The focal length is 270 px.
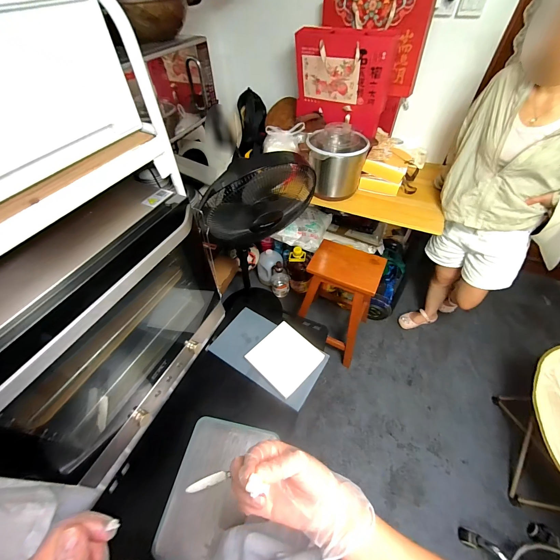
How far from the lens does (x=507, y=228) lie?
1082mm

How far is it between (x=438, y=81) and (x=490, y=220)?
0.73m

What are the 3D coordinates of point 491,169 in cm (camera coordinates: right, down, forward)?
(77.4, -40.5, 100.0)

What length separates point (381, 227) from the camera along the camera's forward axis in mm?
1773

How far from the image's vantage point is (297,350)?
1.10 m

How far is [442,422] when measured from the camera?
1.36 metres

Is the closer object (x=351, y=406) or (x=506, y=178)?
(x=506, y=178)

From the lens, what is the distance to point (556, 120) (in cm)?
85.6

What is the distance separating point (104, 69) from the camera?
1.823ft

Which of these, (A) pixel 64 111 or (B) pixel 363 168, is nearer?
(A) pixel 64 111

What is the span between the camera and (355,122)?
1.28 m

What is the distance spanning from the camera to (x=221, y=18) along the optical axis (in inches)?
55.33

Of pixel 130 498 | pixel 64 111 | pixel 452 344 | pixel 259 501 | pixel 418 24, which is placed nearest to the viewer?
pixel 259 501

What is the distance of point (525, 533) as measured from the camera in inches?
45.00

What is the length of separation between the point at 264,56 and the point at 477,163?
1.26m

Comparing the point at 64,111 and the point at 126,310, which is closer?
the point at 64,111

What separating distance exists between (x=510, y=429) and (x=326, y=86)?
6.309 feet

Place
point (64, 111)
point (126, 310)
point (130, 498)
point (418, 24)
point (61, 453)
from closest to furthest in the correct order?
point (64, 111) < point (126, 310) < point (130, 498) < point (61, 453) < point (418, 24)

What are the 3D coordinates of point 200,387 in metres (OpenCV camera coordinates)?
(-0.308, 0.414, 1.057)

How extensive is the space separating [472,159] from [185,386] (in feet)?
4.62

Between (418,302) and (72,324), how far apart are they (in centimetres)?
177.5

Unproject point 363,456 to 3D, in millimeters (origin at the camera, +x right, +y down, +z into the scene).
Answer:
(394, 836, 1297)

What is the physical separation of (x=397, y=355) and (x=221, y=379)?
1.06 m
